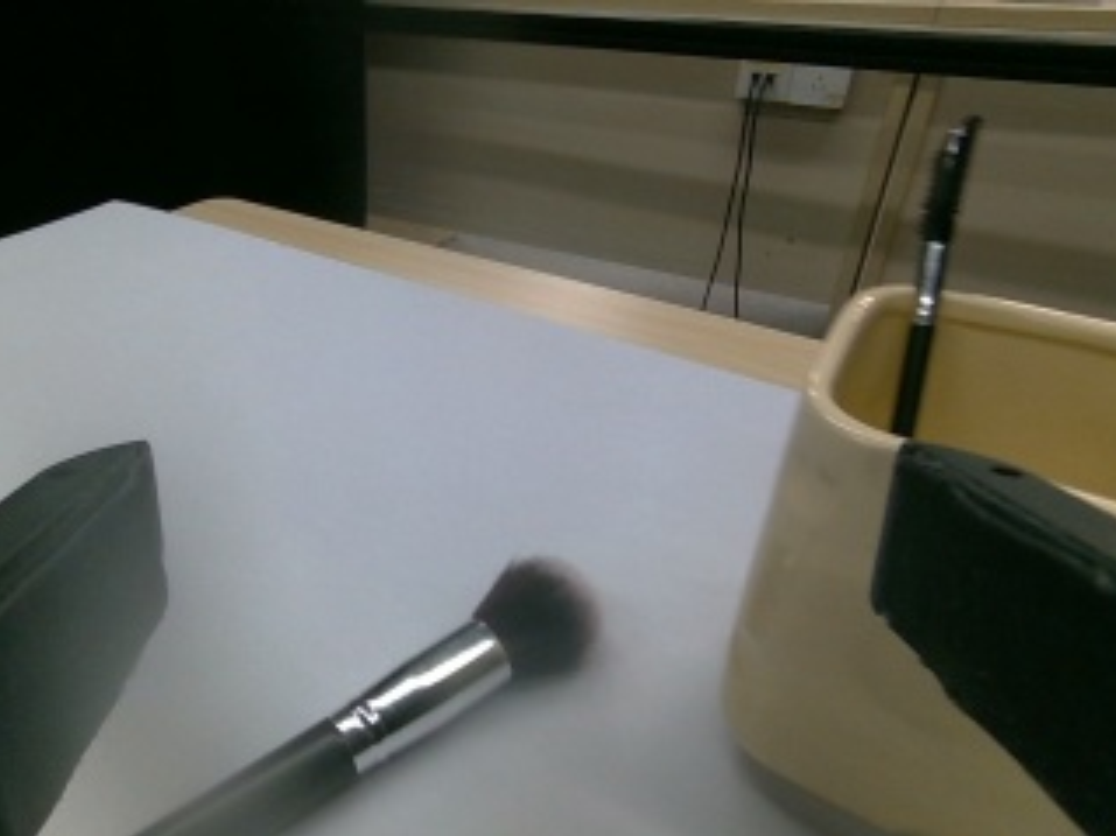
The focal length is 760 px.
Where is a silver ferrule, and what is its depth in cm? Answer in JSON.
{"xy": [460, 673], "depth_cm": 20.9}
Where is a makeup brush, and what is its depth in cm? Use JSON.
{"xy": [526, 638], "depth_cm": 21.6}
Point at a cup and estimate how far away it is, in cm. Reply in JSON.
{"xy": [1054, 386], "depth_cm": 18.3}
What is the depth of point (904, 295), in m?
0.190
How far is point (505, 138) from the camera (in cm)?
157.7
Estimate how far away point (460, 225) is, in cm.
174.6
